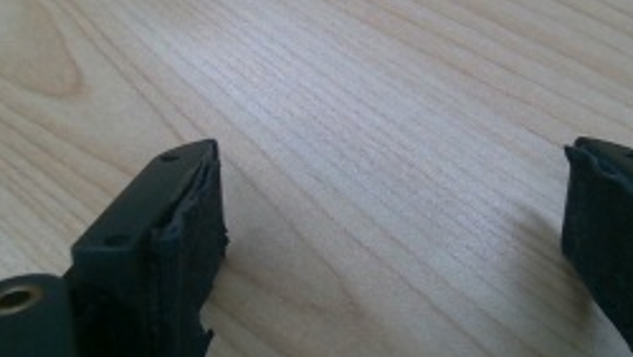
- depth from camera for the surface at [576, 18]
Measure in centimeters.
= 13.0
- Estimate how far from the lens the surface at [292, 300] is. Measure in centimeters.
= 10.1
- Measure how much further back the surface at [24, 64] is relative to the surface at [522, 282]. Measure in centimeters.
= 3.0
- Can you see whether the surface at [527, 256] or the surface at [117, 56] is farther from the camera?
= surface at [117, 56]
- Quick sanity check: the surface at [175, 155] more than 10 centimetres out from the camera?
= no
